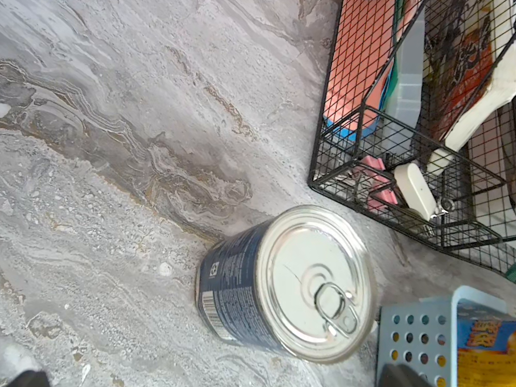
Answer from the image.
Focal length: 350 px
tool tip to the white-lidded can located at (286, 279), distance please roughly 115 mm
